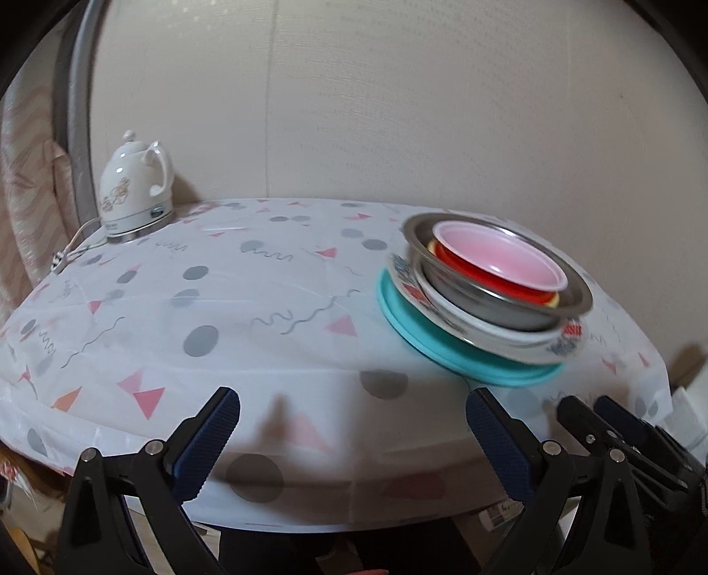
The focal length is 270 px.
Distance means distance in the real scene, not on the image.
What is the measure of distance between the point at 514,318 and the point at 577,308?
0.055 meters

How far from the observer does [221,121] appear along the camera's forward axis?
1.276 ft

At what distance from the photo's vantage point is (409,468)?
121mm

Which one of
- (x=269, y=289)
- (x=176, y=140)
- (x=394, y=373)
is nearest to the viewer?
(x=394, y=373)

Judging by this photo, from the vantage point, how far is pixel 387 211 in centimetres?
46.9

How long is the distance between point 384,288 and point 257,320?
0.111 m

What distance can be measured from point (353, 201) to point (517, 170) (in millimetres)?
439

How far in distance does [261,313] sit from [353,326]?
2.95 inches

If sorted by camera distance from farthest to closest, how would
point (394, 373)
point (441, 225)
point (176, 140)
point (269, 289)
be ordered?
1. point (176, 140)
2. point (269, 289)
3. point (441, 225)
4. point (394, 373)

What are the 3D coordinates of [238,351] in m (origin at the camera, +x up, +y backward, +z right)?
(-0.031, -0.174, -0.078)

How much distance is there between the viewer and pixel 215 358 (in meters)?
0.166

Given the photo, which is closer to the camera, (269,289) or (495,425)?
(495,425)

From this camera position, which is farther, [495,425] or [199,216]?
[199,216]

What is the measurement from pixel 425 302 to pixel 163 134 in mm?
580

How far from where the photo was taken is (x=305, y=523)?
108 millimetres

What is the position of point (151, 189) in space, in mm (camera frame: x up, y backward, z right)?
(191, -320, -326)

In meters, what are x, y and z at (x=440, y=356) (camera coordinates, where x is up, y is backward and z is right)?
(-0.034, -0.176, 0.061)

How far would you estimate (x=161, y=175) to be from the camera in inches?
13.07

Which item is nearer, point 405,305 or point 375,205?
point 405,305

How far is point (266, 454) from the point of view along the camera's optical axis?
0.119m

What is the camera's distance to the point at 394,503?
0.116m

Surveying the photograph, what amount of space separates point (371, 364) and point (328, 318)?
56mm

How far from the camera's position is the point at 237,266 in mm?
270
